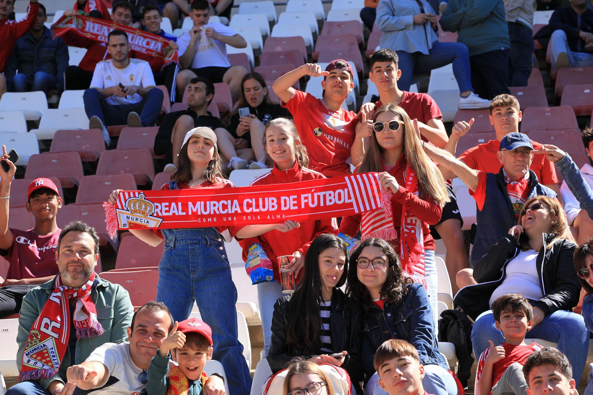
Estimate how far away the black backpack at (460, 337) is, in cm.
765.2
